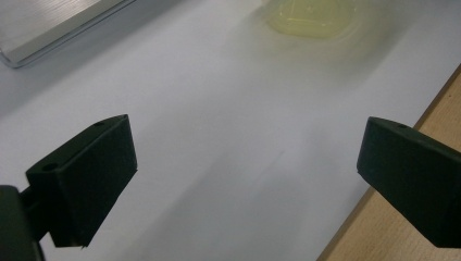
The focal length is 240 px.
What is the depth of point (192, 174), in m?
0.133
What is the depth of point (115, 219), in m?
0.124
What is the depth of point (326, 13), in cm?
19.2
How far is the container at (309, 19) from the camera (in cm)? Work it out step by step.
Real size ≈ 6.5 cm
Edge pixels: (268, 19), (350, 19)
Size in the image = 350 − 268 = 82 px
Depth = focal length × real size ÷ size in the image = 240 × 6.5 ÷ 82 = 19.0 cm
